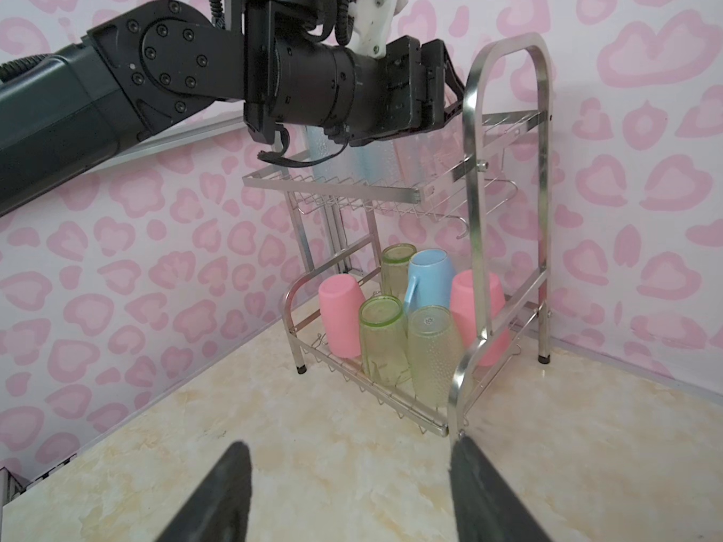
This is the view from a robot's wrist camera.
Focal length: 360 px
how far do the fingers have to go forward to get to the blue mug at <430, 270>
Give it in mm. 393 mm
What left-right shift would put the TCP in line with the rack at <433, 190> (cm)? 7 cm right
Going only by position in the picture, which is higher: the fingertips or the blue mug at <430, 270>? the blue mug at <430, 270>
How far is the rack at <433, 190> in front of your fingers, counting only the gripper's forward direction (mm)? 213 mm
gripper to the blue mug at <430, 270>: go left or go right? right
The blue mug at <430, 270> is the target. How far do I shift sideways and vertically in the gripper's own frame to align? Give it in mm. 126 mm right / 165 mm down
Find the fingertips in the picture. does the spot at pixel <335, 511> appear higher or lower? lower
